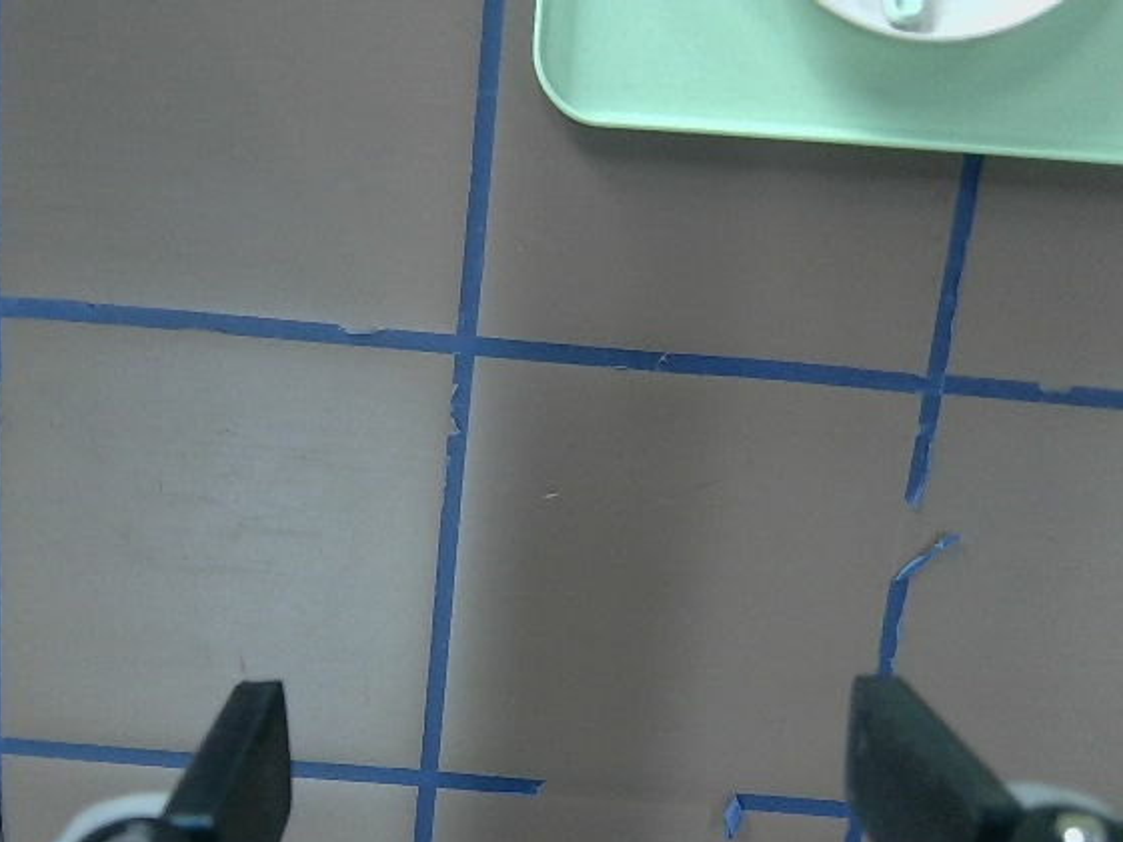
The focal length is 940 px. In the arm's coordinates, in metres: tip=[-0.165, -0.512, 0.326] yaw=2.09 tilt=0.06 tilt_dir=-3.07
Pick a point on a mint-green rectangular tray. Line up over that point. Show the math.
Mint-green rectangular tray: at (747, 69)
Going straight down, the gripper lands at: (519, 454)
Offset right in the image: about 0.112 m
Offset up in the image: about 0.185 m
Image right, in the arm's axes = (cos(yaw), sin(yaw)) = (cos(2.09), sin(2.09)) = (-0.496, 0.868)
Image up, in the arm's axes = (-sin(yaw), cos(yaw)) = (-0.868, -0.496)
Move = offset right * image right + offset up * image up = 0.112 * (-0.496, 0.868) + 0.185 * (-0.868, -0.496) = (-0.216, 0.005) m
Goal = tip + move = (-0.165, -0.512) + (-0.216, 0.005) = (-0.381, -0.507) m
Length of the move = sqrt((-0.216)^2 + 0.005^2) = 0.216 m
Lined up to begin with (within 0.02 m)? 0.216 >= 0.02, so no
